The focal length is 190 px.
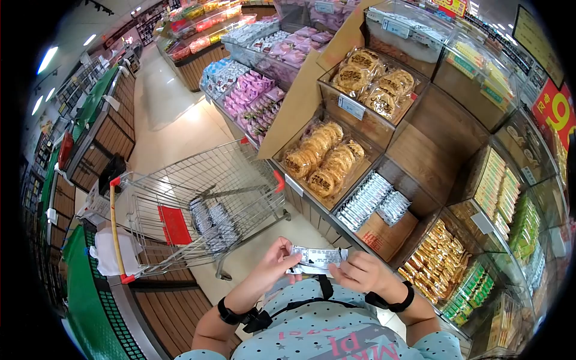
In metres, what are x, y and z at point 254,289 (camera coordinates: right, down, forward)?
(-0.073, 0.181, 0.243)

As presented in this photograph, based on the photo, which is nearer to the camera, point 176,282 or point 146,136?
point 176,282

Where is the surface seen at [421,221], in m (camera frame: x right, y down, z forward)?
(0.505, 0.194, 0.634)

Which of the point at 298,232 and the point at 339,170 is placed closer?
the point at 339,170

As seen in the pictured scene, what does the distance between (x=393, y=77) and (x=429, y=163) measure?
0.356m

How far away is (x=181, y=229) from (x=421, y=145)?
3.797 feet

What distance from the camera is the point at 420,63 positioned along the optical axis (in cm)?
50.2

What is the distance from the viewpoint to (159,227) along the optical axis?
630 millimetres

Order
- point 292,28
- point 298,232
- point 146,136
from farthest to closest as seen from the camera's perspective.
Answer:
point 146,136
point 298,232
point 292,28

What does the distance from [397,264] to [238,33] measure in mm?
1301

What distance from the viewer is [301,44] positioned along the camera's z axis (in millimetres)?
592

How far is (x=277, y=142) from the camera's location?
0.655m

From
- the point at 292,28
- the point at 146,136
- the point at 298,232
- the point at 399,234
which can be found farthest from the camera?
the point at 146,136

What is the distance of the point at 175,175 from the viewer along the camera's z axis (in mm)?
784

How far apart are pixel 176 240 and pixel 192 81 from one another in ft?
7.781

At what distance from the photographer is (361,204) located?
0.666 metres

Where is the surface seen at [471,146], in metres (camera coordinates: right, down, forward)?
(0.657, -0.108, 0.470)

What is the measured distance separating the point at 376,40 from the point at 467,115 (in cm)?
44.5

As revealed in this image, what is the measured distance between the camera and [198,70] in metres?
1.950

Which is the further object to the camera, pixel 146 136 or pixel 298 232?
pixel 146 136

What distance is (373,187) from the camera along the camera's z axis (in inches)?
27.21

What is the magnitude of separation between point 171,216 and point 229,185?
411 mm

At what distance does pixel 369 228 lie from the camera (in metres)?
0.672
